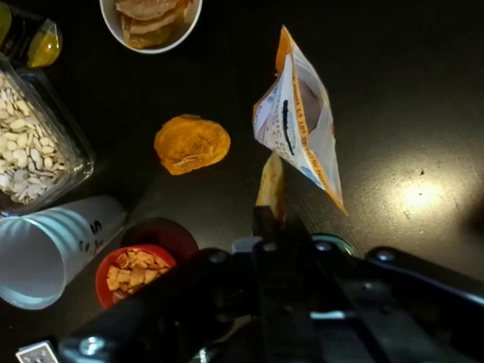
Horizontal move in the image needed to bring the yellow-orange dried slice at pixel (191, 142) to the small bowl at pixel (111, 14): left.
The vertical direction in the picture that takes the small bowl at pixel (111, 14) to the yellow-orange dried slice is down.
